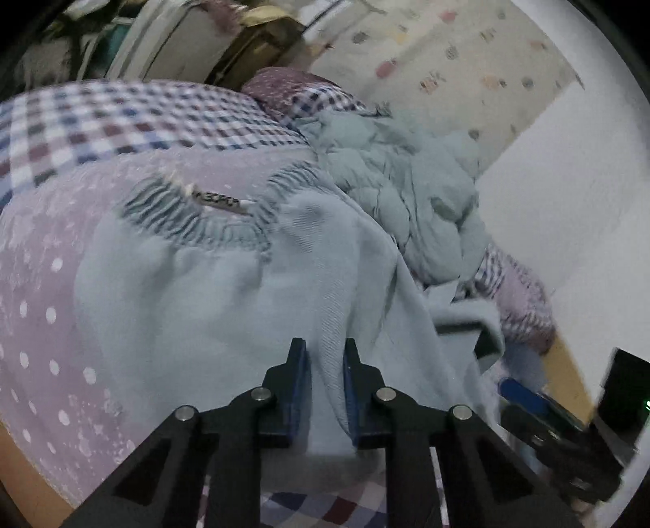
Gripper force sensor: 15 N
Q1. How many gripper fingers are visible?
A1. Two gripper fingers

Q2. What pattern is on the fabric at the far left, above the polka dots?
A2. A checked gingham pattern

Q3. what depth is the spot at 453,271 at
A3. It's roughly 551 mm from the lens.

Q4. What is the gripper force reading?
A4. The gripper force reading is 15 N.

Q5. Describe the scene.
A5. A pale grey garment with a gathered edge lies on bedding with dotted and checked fabric. A crumpled pale green-grey cloth is behind it, next to a white surface and a patterned sheet. Two black gripper fingers reach in from the bottom.

